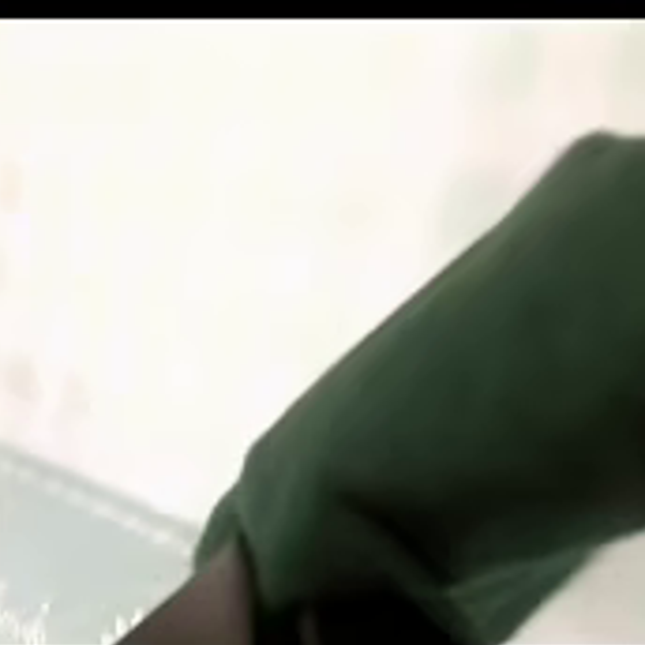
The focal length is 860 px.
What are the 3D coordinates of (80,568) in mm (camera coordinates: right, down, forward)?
(-192, 195, 663)

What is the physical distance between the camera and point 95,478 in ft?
2.177

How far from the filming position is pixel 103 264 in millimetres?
669

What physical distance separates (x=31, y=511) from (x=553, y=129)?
52.1 centimetres

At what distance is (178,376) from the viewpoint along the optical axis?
60.1 centimetres

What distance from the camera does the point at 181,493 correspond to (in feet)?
1.970

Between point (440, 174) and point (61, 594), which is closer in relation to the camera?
point (440, 174)

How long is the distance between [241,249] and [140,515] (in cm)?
21.5

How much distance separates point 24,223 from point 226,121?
0.256 metres

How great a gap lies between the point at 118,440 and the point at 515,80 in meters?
0.388

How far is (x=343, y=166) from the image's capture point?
1.710 feet

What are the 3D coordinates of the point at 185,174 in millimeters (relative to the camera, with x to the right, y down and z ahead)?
(-97, -105, 615)

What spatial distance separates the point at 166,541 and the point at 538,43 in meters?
0.402

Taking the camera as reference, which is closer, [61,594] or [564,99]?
[564,99]

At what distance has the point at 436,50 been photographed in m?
0.483

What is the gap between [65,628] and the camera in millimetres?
665

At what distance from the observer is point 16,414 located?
0.736 metres

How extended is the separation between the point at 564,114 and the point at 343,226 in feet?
0.467

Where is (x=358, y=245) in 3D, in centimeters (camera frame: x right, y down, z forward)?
(2.1, -4.5, 51.1)

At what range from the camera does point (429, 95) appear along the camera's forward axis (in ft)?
1.590

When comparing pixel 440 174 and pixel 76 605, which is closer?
pixel 440 174
